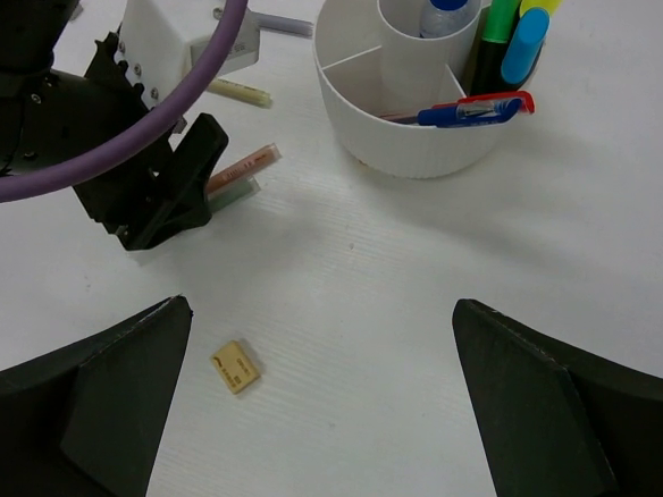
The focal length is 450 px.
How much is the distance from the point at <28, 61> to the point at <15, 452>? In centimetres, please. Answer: Roughly 16.6 centimetres.
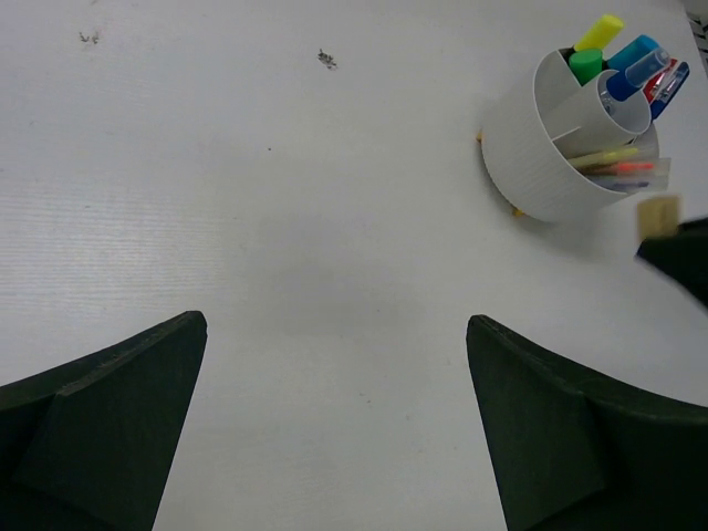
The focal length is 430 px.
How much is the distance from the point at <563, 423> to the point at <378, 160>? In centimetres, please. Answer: Roughly 34.6 centimetres.
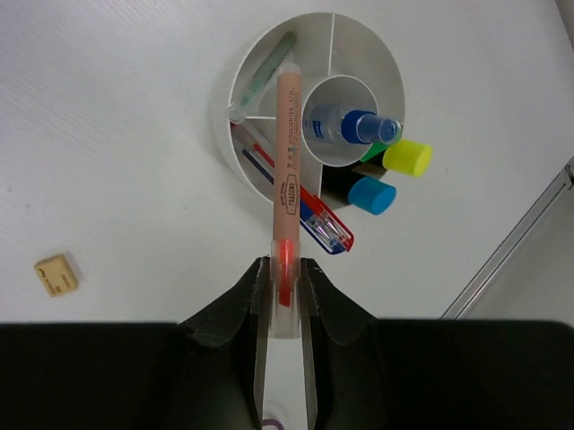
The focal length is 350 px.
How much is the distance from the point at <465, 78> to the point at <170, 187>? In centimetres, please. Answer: Roughly 35.7 centimetres.
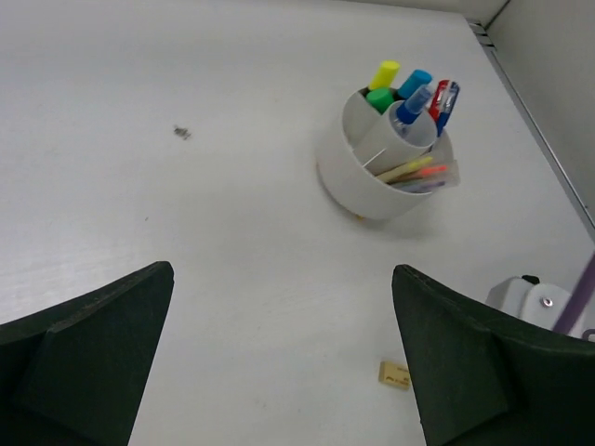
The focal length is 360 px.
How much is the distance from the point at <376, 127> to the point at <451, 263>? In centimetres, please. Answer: Roughly 21.5 centimetres.
